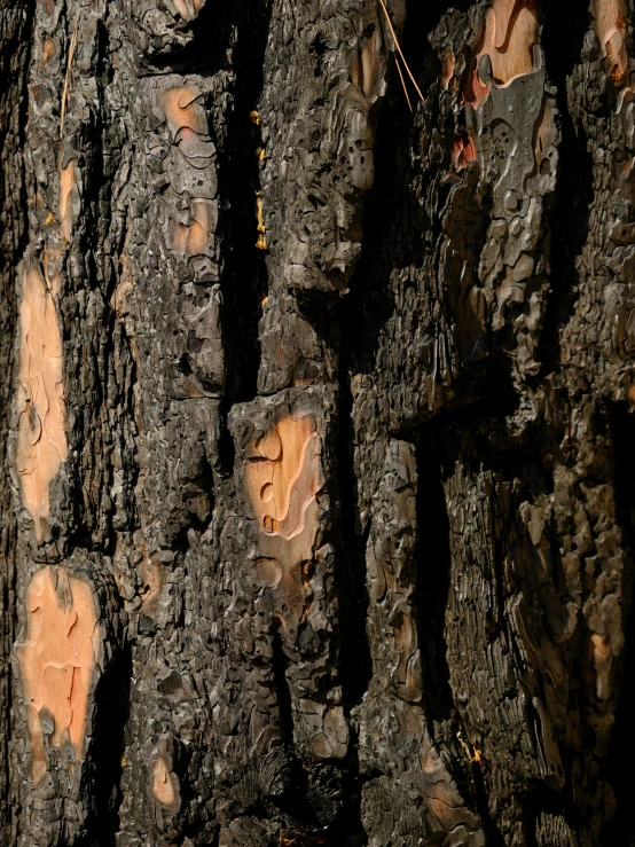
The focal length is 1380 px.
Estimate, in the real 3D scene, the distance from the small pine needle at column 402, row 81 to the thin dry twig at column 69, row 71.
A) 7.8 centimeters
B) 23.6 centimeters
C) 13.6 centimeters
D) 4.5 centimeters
B) 23.6 centimeters
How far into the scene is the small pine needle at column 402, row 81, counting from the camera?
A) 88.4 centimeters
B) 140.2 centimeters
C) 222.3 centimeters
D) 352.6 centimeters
A) 88.4 centimeters
